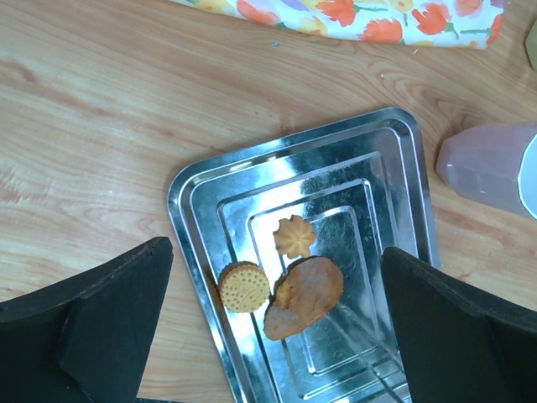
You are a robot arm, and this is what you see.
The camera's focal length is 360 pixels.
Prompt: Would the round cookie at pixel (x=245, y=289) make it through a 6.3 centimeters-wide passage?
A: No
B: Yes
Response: B

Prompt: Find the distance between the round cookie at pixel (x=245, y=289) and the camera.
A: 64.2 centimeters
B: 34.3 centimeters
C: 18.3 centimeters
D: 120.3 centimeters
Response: B

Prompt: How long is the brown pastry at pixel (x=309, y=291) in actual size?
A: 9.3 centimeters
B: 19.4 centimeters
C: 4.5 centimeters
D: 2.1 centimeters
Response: A

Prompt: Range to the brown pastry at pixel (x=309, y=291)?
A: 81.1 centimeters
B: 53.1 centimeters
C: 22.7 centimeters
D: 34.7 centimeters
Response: D

